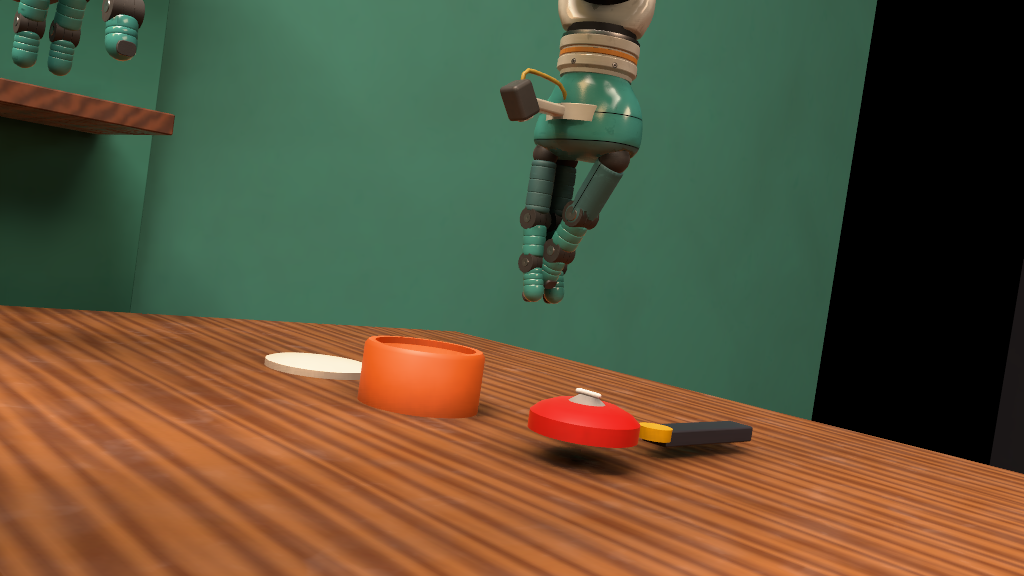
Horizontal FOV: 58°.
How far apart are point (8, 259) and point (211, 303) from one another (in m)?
0.33

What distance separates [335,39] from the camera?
1.58m

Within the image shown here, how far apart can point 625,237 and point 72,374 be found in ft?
5.14

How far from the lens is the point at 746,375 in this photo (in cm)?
261.4

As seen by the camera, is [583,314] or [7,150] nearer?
[7,150]

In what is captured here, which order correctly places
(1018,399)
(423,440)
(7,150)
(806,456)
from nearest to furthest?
(423,440) < (806,456) < (7,150) < (1018,399)

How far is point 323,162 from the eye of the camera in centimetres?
159.2

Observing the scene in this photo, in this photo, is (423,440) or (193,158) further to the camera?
(193,158)

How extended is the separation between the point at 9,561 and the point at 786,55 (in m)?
2.50

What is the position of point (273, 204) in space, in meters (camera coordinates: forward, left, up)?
(1.537, 0.400, 0.140)

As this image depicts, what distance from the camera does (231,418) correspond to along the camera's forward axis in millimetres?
673

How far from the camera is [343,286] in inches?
65.04

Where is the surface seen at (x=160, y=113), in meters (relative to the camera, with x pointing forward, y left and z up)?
(1.077, 0.413, 0.205)

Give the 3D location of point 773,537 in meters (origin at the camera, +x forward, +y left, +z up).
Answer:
(0.561, -0.160, -0.153)

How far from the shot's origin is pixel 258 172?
1511mm

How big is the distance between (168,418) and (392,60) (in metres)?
1.14

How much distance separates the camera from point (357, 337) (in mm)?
1294

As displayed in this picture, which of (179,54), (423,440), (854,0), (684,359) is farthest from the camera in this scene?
(854,0)

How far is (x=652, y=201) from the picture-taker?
2224 millimetres

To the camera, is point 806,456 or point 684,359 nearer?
point 806,456

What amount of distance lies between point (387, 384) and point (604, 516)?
0.29 m

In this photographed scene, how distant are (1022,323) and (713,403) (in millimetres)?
5491

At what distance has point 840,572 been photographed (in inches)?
20.03
